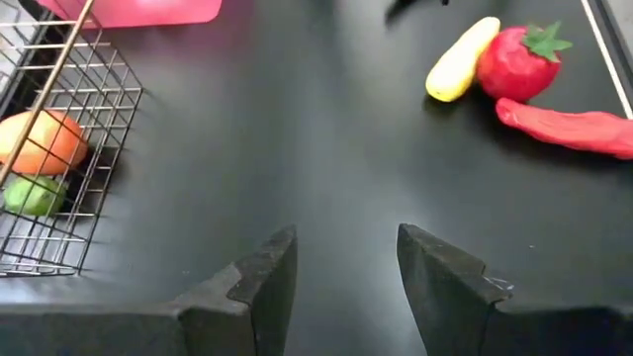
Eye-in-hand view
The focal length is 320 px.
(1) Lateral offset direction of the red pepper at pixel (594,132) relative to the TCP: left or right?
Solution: Right.
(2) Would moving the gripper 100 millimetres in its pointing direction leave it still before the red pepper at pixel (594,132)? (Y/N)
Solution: Y.
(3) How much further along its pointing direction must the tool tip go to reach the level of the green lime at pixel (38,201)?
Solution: Roughly 20.2 centimetres.
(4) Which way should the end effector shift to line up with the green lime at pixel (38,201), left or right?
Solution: Left.
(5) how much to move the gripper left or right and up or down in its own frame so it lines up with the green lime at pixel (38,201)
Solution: Left by 30.1 centimetres, then down by 7.6 centimetres.
